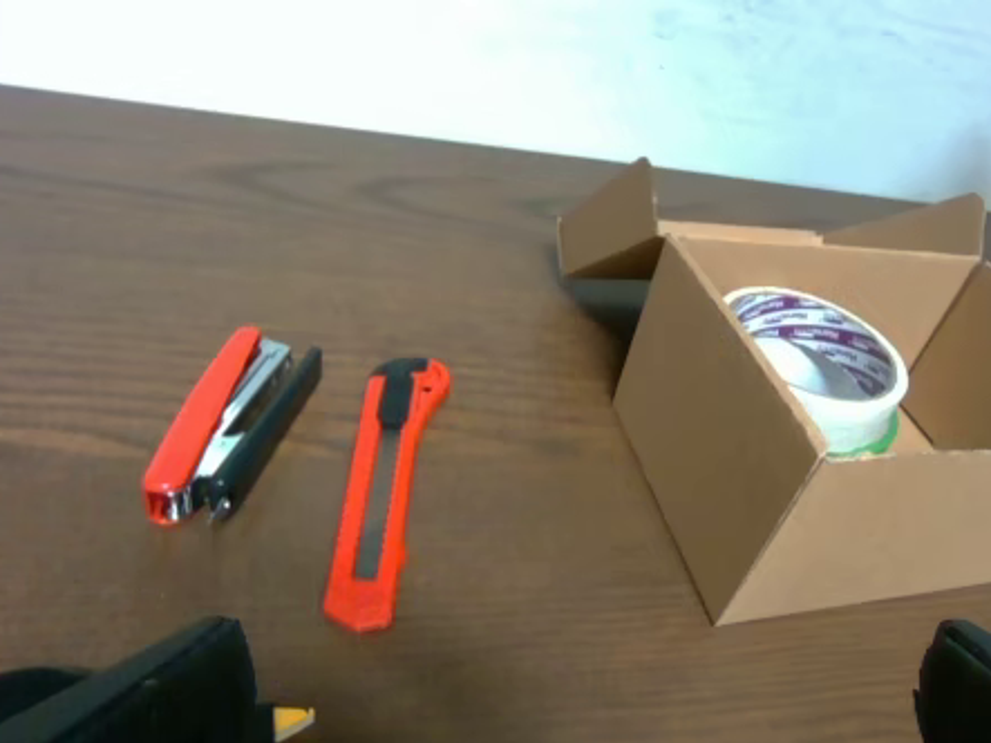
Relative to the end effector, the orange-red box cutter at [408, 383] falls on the left.
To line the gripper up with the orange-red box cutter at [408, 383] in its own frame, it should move 8 cm left and 7 cm down.
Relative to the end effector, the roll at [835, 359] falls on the right.
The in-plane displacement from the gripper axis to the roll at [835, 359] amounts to 12 cm right and 6 cm down.
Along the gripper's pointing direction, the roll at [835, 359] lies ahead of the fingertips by 25 cm.
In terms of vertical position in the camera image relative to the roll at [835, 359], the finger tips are further down.
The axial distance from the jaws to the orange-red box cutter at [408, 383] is 24 cm.
